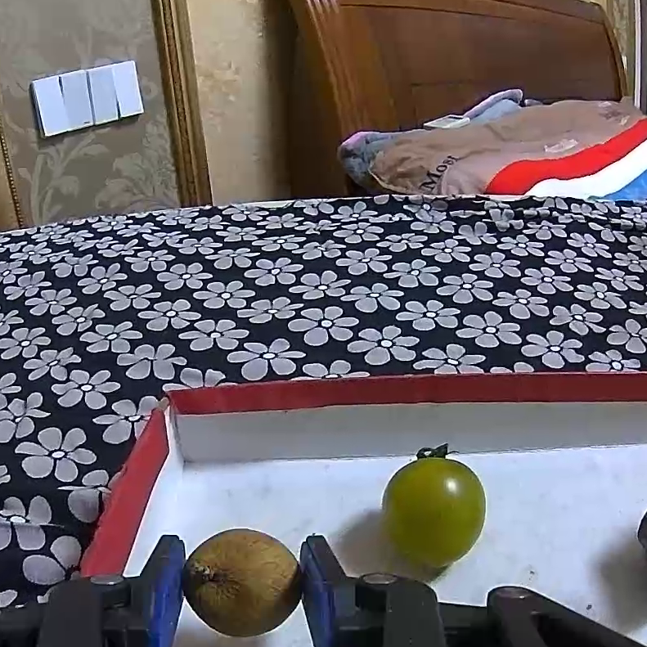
Planning a pinch grasp: is the brown kiwi at pixel (240, 581) narrower than the 5 centimetres finger gap? -> yes
Give me the range from the camera to the red-rimmed white tray at pixel (572, 455). (in cm) -> about 22.4 centimetres
What's the z-distance of the wooden headboard at pixel (400, 42) from the camera, in cm? -> about 110.5 centimetres
